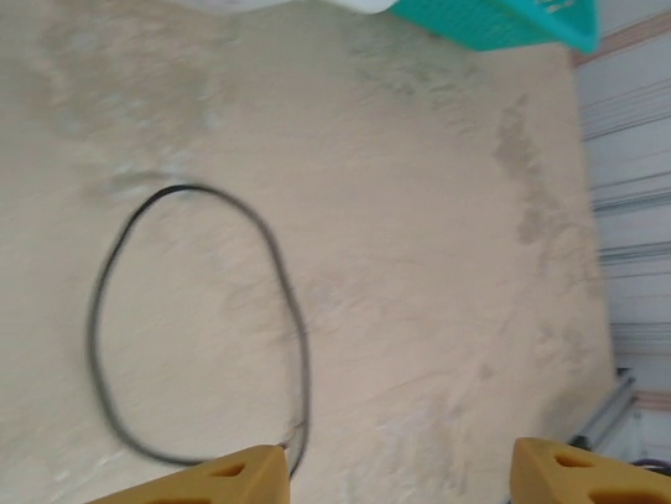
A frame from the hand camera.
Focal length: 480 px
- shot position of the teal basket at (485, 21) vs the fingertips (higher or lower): Higher
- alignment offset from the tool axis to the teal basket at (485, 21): Right by 70 millimeters and up by 93 millimeters
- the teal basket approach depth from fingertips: 354 millimeters
